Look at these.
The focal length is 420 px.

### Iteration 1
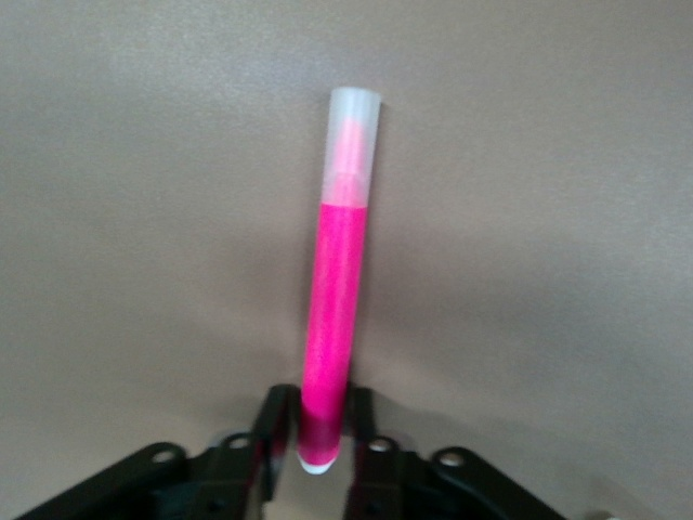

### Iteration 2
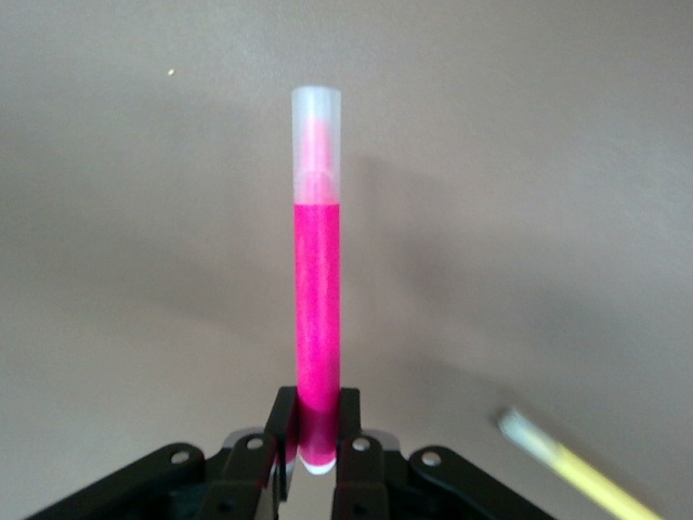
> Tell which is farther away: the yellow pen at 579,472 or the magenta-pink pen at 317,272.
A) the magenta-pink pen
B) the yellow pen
B)

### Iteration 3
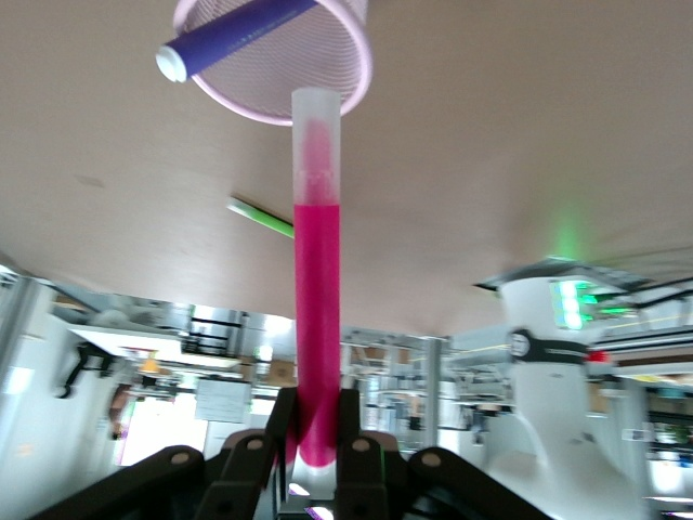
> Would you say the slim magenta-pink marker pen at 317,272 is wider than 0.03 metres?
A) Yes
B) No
B)
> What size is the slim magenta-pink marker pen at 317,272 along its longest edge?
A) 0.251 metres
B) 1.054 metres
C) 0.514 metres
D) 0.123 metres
D)
